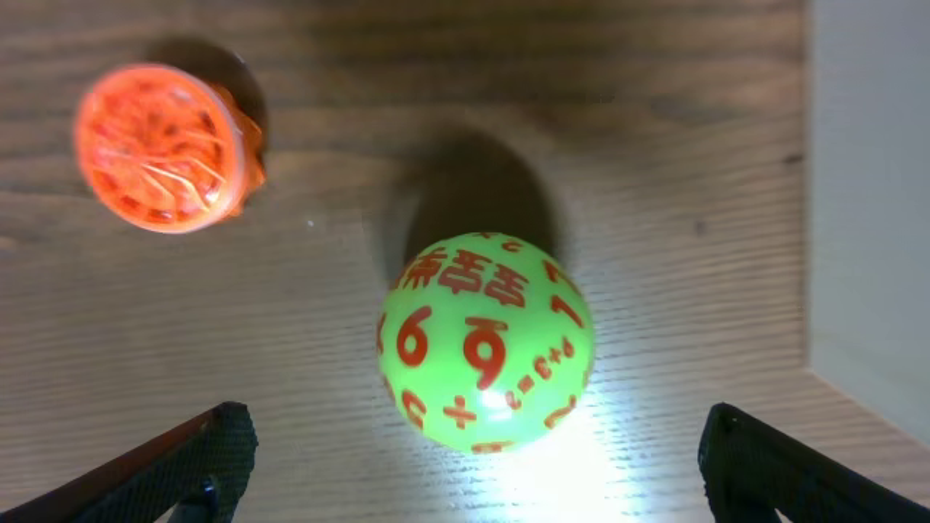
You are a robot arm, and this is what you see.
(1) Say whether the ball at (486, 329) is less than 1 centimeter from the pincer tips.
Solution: No.
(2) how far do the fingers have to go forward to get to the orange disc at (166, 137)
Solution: 7.6 centimeters ahead.
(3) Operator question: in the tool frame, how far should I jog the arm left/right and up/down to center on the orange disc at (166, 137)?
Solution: In the gripper's own frame, pointing the fingers straight at the orange disc at (166, 137) calls for a shift of 9.3 centimeters to the left and 4.3 centimeters up.
